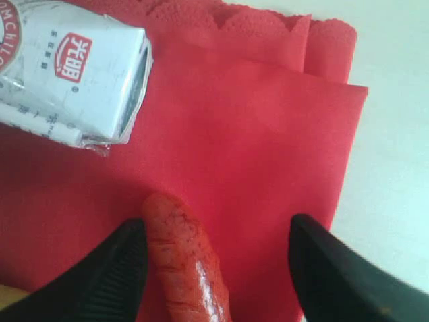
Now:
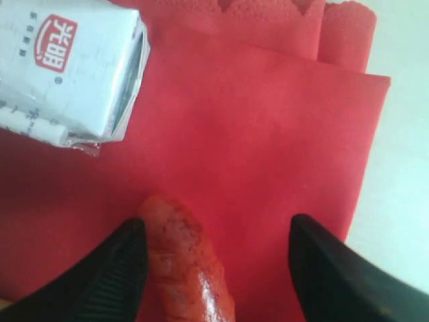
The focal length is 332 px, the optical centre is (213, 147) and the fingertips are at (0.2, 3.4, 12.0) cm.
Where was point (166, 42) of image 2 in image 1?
[168, 55]
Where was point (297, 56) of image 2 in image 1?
[285, 68]
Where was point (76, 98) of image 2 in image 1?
[90, 105]
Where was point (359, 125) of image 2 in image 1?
[340, 130]
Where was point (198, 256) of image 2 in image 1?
[196, 247]
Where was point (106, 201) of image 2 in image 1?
[113, 197]
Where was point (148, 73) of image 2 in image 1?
[152, 83]
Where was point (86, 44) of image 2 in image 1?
[99, 58]
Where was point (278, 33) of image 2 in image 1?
[268, 47]
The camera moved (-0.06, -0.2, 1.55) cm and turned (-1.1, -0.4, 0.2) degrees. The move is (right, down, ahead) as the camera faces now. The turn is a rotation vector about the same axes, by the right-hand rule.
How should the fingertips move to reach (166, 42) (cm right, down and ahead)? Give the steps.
In image 1: (168, 55)
Lens distortion: small
Without the rotation = (168, 55) rotated by (1.1, 0.4, -0.2) degrees = (170, 48)
Disparity in y = 48 - 42 = 6 px, too small to triangulate
Estimated depth ≈ 14.6 cm
Right of the camera = (x - centre x) * depth / focal length = (166 - 213) * 14.6 / 332 = -2.1 cm
Down from the camera = (y - centre y) * depth / focal length = (42 - 147) * 14.6 / 332 = -4.6 cm
From the fingertips = (right, down, depth) - fingertips = (-2.1, -4.6, 14.6) - (0.2, 3.4, 12.0) = (-2.3, -8.0, 2.6) cm
Between the fingers? no
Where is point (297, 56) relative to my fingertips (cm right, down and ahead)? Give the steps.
In image 1: (285, 68)
Lens distortion: small, but the parallax is too slight for a reliable depth
Estimated depth ≈ 14.7 cm
Right of the camera = (x - centre x) * depth / focal length = (297 - 213) * 14.7 / 332 = 3.7 cm
Down from the camera = (y - centre y) * depth / focal length = (56 - 147) * 14.7 / 332 = -4.0 cm
From the fingertips = (right, down, depth) - fingertips = (3.7, -4.0, 14.7) - (0.2, 3.4, 12.0) = (3.5, -7.4, 2.7) cm
Between the fingers? no
